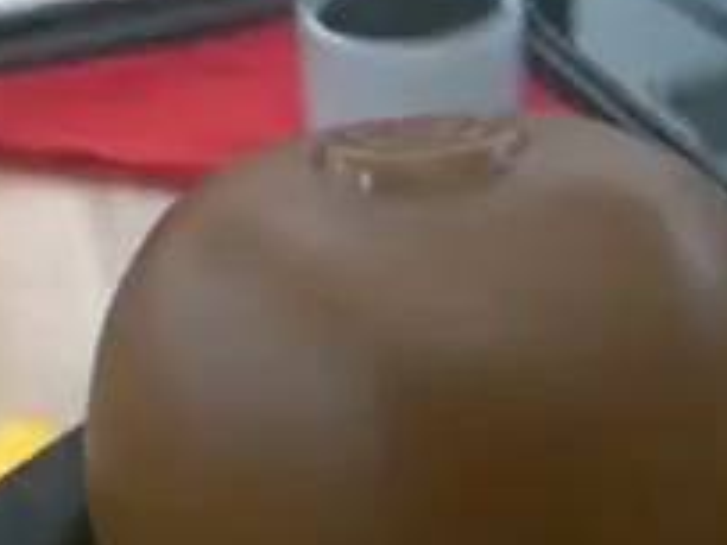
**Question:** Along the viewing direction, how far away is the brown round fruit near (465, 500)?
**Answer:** It's about 6.7 cm away.

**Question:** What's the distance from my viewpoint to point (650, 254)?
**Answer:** The depth is 7.5 cm.

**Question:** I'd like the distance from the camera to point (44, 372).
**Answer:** About 44.4 cm from the camera.

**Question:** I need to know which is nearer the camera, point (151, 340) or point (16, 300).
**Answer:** Going with point (151, 340).

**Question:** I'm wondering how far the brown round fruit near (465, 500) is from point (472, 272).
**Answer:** roughly 1.4 cm

